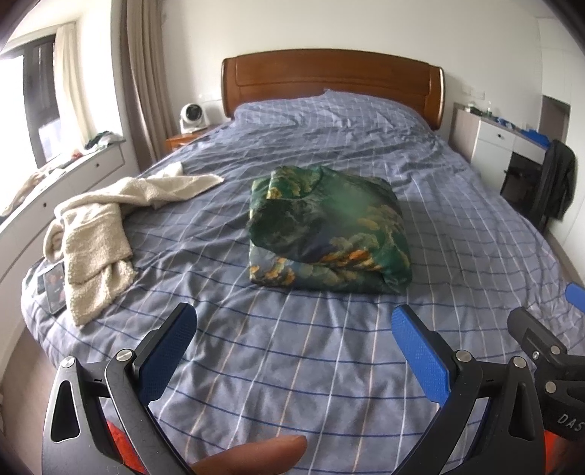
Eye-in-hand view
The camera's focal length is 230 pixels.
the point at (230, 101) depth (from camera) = 1.66 m.
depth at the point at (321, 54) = 1.35 m.
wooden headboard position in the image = (332, 80)
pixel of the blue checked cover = (295, 367)
